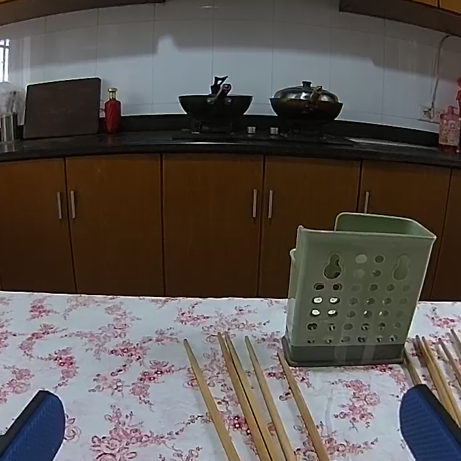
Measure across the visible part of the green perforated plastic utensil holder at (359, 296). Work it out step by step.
Actual span ≈ 15.7 cm
Edges: (350, 365), (366, 213)
Span in the image = √((366 - 350)² + (365 - 213)²) = 153 px
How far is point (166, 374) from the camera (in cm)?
37.9
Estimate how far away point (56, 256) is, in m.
1.56
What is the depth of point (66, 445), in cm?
27.9
